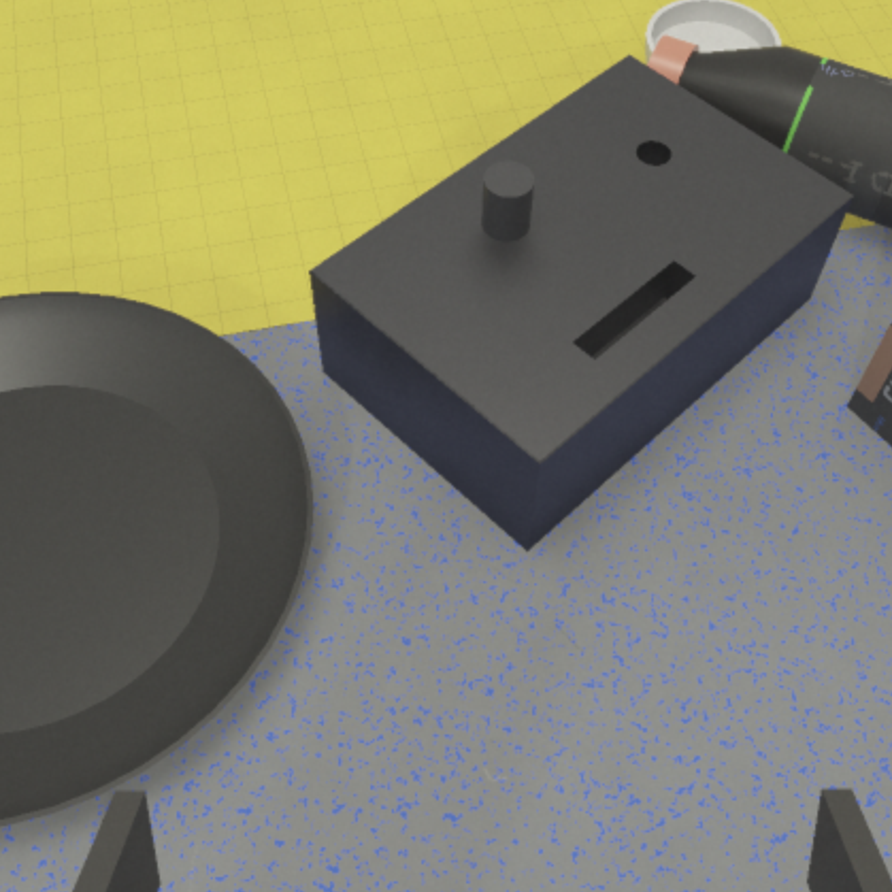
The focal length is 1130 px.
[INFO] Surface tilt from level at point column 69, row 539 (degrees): 0
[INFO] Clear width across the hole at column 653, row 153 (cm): 1.2
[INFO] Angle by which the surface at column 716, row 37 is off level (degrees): 0
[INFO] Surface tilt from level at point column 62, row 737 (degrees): 21
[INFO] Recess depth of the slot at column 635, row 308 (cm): 1.7
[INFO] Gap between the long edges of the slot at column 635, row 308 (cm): 0.9
